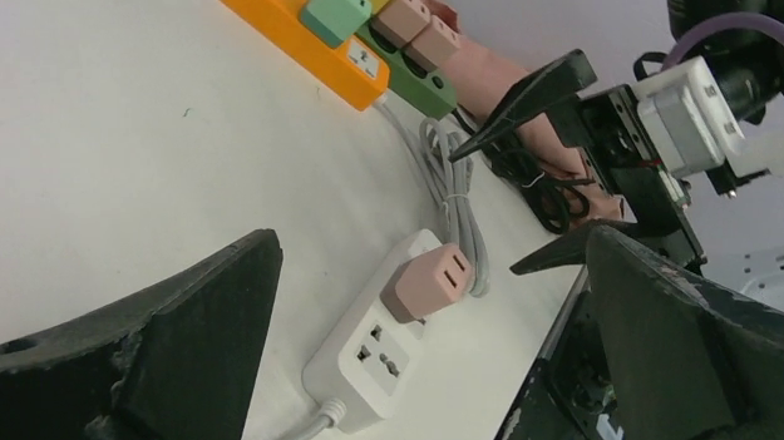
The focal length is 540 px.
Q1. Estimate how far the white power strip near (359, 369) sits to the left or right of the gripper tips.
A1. Left by 43mm.

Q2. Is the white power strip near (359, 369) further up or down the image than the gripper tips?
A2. Down.

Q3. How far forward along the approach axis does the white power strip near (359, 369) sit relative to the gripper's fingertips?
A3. About 26mm.

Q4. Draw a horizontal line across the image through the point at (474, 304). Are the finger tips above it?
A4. Yes.

